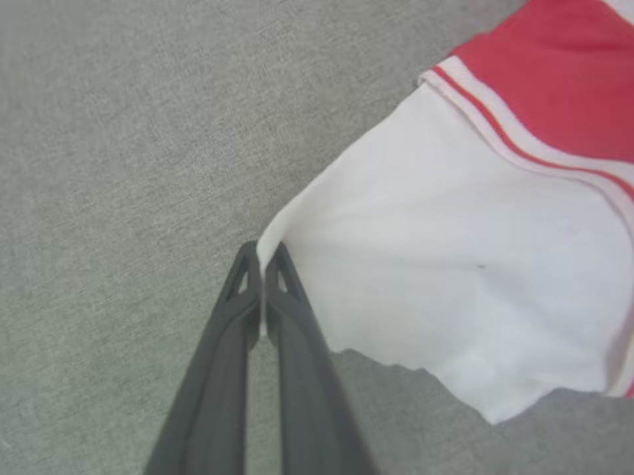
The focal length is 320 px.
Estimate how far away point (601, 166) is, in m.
0.117
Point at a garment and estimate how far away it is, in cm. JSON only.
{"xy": [490, 236], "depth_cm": 12.1}
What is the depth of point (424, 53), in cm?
14.3
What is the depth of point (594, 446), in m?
0.116
